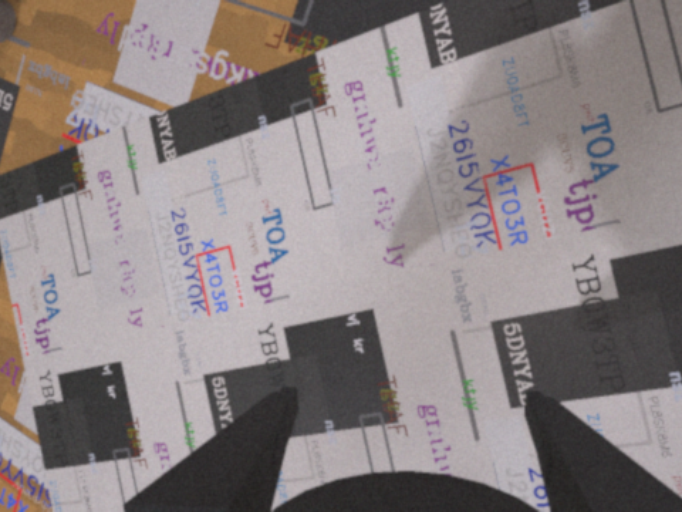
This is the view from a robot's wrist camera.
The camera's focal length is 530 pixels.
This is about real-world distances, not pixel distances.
Question: Please determine how far apart the spot at (256,23) and the spot at (363,111) are. Reply in plain English.
Answer: Approximately 5.7 cm.

Question: From where this photo was taken, how far away is the spot at (201,430)? Reply in plain English.
Answer: About 22.1 cm from the camera.

Question: Along the viewing direction, how far away is the spot at (256,23)? Reply in plain English.
Answer: That's 20.5 cm.

Question: distance from camera to the spot at (101,154)? Reply in plain English.
Answer: Looks like 23.6 cm.

Question: Quick one: depth of the spot at (363,111)? Reply in plain English.
Answer: Depth: 18.9 cm.

Question: Tell me the distance from the camera to the spot at (618,214). Reply in plain English.
Answer: Roughly 15.8 cm from the viewpoint.

Question: Checking: how far is the spot at (293,487) from my camera right now? Reply in plain English.
Answer: Approximately 20.5 cm.

